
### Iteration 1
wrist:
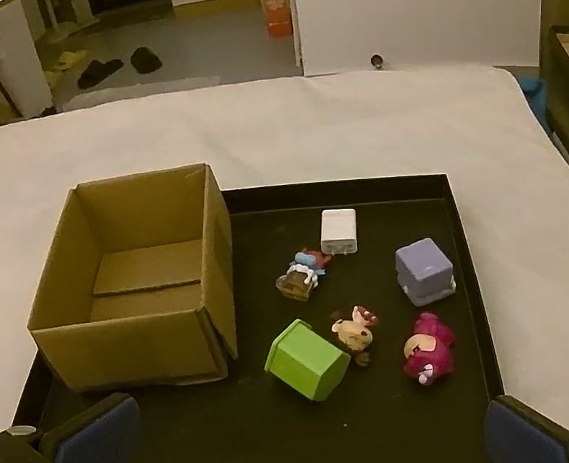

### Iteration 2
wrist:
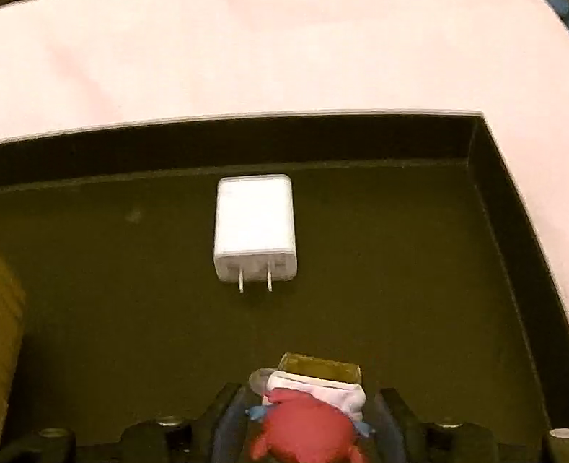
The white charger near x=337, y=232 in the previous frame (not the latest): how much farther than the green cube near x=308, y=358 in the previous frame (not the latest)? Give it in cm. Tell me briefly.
13.6 cm behind.

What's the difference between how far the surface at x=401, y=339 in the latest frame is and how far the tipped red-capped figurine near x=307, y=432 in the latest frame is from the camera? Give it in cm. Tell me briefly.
10.2 cm more distance.

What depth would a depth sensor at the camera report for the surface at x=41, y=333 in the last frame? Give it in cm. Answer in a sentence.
The camera is 22.2 cm from the surface at x=41, y=333 in the last frame.

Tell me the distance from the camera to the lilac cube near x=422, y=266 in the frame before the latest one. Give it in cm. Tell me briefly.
Estimated at 45.3 cm.

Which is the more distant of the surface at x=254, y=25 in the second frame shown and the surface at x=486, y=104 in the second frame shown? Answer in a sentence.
The surface at x=254, y=25 in the second frame shown is more distant.

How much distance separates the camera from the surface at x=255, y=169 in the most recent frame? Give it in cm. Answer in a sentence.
The depth is 29.0 cm.

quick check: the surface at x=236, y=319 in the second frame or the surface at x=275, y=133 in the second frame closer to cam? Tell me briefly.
the surface at x=236, y=319 in the second frame

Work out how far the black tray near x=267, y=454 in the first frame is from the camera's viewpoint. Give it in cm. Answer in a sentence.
Its depth is about 38.1 cm.

